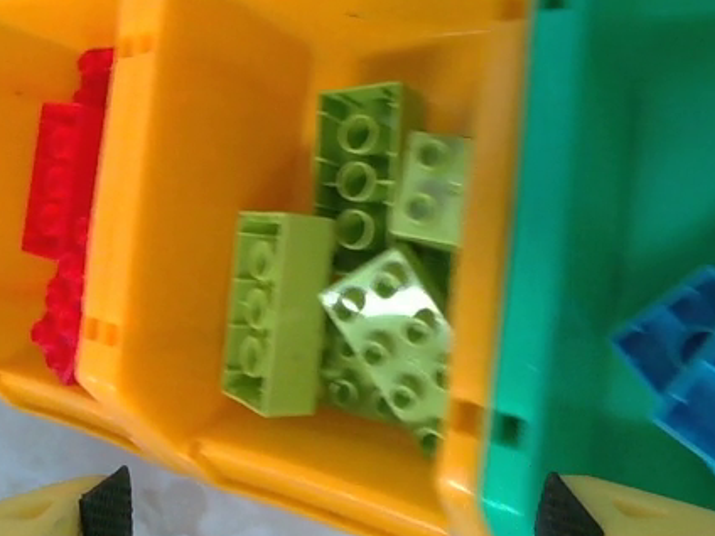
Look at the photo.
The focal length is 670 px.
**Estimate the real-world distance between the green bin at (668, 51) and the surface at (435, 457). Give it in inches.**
5

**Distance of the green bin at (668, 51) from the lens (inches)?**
8

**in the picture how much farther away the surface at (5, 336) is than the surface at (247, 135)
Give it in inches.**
2

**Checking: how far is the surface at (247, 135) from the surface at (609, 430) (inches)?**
6

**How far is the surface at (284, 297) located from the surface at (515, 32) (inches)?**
4

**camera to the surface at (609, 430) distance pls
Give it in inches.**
8

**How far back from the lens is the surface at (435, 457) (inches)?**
8

